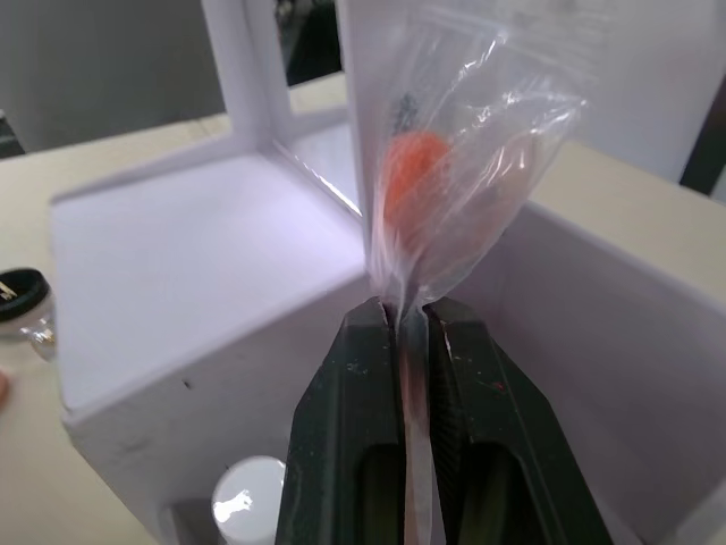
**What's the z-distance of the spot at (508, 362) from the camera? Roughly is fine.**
Roughly 68 mm.

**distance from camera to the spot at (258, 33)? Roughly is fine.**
Roughly 238 mm.

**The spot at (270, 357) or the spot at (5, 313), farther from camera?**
The spot at (5, 313).

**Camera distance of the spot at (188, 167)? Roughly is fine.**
Roughly 257 mm.

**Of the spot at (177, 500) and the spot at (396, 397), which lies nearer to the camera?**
The spot at (396, 397).

